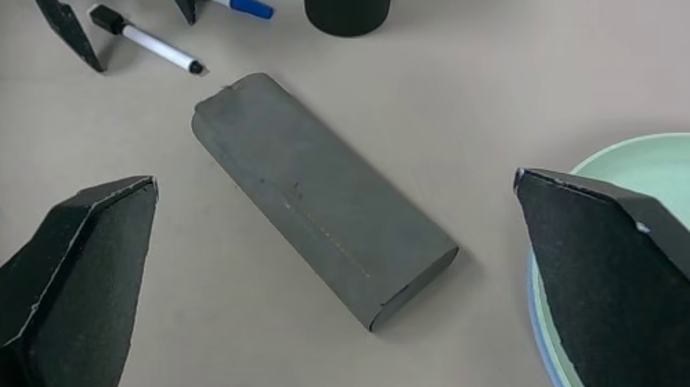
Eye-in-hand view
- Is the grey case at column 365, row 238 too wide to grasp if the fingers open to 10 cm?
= No
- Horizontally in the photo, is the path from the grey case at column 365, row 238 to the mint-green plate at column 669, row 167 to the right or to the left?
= right
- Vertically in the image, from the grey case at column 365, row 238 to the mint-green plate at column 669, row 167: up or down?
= up
